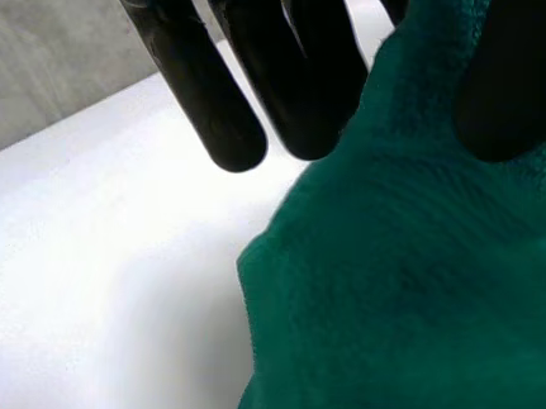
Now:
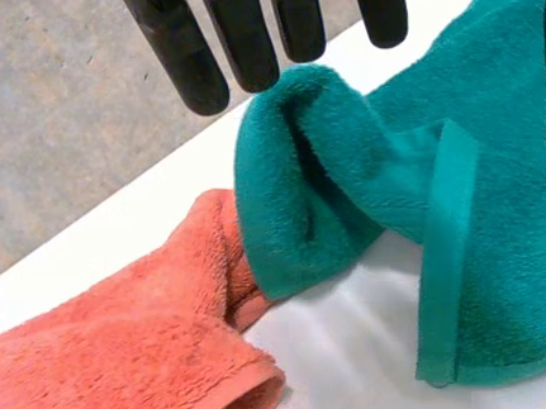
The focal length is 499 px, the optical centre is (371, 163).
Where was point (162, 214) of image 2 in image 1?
out of view
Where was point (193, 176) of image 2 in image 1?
out of view
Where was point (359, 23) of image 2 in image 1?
[134, 88]
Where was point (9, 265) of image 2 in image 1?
out of view
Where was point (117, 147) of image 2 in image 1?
out of view
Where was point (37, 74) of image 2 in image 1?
out of view
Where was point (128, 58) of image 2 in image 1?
out of view
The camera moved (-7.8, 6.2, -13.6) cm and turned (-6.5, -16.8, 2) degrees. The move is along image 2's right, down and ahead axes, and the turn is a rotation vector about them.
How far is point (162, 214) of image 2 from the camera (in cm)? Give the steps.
Match in image 1: out of view, so can't triangulate
Estimated depth ≈ 50.3 cm
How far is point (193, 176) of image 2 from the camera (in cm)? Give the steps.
Match in image 1: out of view, so can't triangulate
Estimated depth ≈ 55.2 cm
